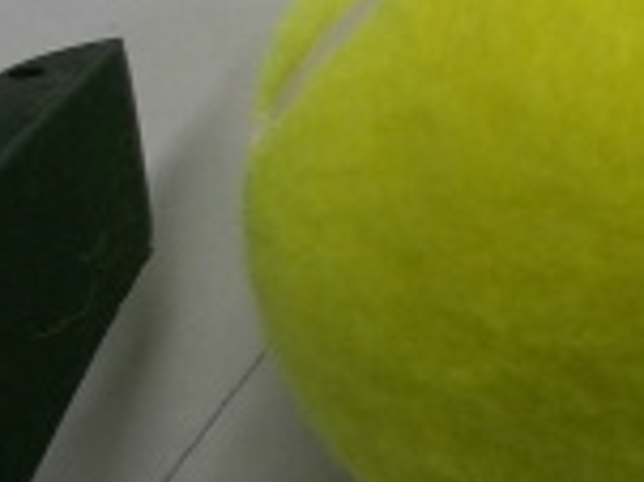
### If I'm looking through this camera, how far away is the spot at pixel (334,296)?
The camera is 63 mm from the spot at pixel (334,296).

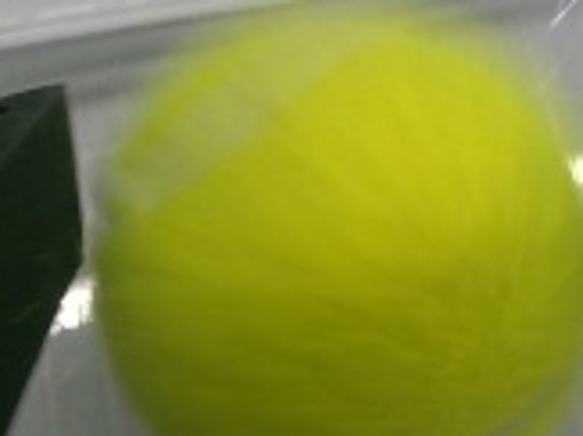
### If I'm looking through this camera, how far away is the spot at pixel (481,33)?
The camera is 161 mm from the spot at pixel (481,33).

